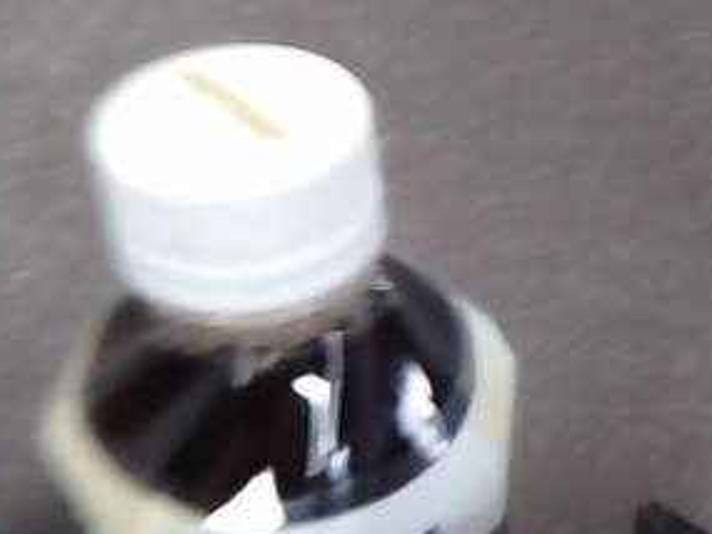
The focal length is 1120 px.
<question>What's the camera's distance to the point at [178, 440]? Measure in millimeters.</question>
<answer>127 mm</answer>
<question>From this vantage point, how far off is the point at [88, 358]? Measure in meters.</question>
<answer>0.14 m</answer>
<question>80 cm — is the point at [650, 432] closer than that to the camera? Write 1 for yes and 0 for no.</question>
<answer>1</answer>
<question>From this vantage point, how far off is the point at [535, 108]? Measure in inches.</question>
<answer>20 in</answer>
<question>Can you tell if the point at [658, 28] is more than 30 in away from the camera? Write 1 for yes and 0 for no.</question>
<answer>0</answer>
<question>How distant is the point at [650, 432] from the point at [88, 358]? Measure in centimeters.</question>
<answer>25 cm</answer>
